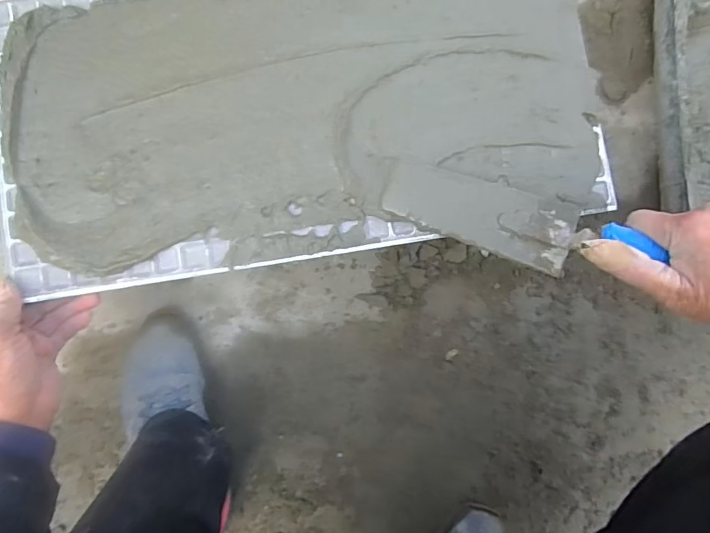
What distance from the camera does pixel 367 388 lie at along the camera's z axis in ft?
1.978

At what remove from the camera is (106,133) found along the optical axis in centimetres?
42.2

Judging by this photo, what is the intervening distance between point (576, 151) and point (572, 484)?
0.429 meters

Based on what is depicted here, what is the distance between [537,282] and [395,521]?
351mm

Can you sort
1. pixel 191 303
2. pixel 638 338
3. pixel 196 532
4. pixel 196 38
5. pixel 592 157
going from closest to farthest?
pixel 196 532 → pixel 196 38 → pixel 592 157 → pixel 191 303 → pixel 638 338

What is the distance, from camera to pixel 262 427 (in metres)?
0.591

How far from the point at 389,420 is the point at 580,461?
0.839ft

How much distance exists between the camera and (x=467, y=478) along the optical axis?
622 millimetres

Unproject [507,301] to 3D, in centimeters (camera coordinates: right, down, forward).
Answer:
(19.2, 4.1, 62.0)

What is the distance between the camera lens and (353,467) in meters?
0.608

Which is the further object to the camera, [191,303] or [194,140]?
[191,303]

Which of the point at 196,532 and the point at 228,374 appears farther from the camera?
the point at 228,374

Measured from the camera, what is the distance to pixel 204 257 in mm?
436

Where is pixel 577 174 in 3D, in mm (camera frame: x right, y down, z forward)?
(223, -95, 487)

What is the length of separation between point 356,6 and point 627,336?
516 mm

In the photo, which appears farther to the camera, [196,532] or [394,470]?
[394,470]

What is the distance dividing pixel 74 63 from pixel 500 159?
426mm

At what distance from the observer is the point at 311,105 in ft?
1.435

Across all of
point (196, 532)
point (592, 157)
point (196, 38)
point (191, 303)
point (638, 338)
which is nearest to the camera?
point (196, 532)

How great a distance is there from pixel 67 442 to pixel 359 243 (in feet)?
1.422

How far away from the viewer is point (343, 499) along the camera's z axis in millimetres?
612

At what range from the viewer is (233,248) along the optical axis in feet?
1.439

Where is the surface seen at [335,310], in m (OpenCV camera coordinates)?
(-0.026, 0.054, 0.592)
